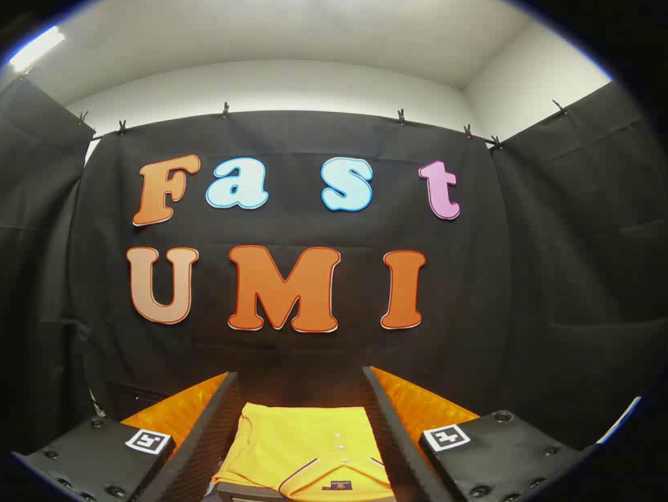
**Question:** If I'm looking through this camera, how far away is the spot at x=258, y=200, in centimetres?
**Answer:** 101.7 centimetres

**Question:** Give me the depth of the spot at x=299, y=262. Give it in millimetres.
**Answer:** 955 millimetres

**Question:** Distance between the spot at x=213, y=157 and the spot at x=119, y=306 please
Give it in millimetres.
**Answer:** 873 millimetres

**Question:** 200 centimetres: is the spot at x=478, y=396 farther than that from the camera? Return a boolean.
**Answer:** False

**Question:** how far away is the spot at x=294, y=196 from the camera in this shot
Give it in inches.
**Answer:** 41.2 inches

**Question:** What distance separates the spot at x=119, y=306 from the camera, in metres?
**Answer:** 0.829 metres

